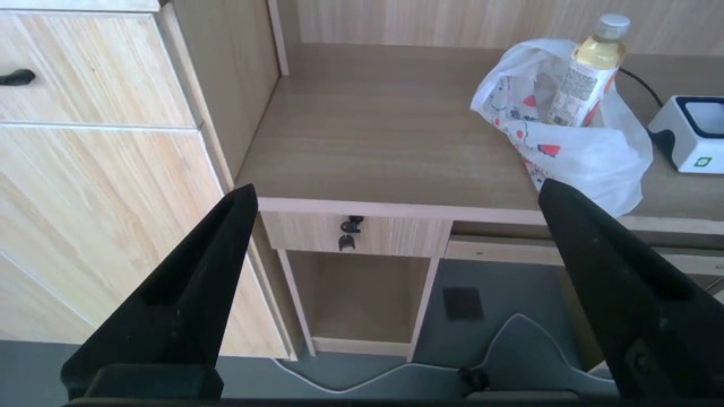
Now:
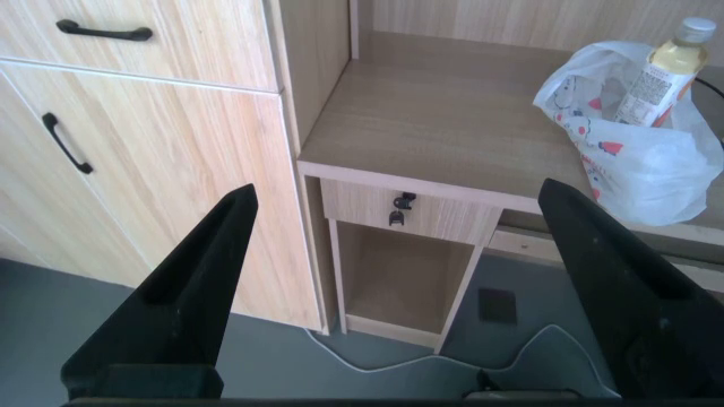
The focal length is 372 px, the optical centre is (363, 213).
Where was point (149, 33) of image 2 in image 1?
[31, 75]
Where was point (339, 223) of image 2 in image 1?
[289, 252]
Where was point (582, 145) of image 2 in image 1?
[522, 148]
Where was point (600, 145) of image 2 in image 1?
[539, 147]
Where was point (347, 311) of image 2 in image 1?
[313, 334]
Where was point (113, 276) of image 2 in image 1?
[47, 335]
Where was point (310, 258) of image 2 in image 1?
[263, 290]
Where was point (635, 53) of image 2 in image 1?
[560, 50]
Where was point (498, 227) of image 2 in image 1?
[451, 238]
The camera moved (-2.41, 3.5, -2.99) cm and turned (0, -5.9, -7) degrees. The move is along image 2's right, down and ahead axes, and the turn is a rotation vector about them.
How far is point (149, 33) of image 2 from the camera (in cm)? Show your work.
Same point in image 1: (31, 75)
Lens distortion: small
Corrected for the turn = (31, 75) rotated by (0, 5.9, 7) degrees = (111, 52)
Shift in x = 111 - 149 = -38 px
Pixels from centre = 111 - 363 = -252 px
Depth = (focal length * move right - pixels from centre * move ahead) / shift = (372 * (-2.41) - (-252) * (-2.99)) / (-38) = (-896.52 - 753.48) / (-38) = -1650 / (-38) = 43.4 cm
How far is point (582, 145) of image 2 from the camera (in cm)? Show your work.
Same point in image 1: (522, 148)
Lens distortion: small
Corrected for the turn = (522, 148) rotated by (0, 5.9, 7) degrees = (577, 168)
Shift in y = 168 - 145 = 23 px
Pixels from centre = 168 - 213 = -45 px
Depth = (focal length * move down - pixels from centre * move ahead) / shift = (372 * 3.5 - (-45) * (-2.99)) / 23 = (1302 - 134.55) / 23 = 1167.45 / 23 = 50.8 cm
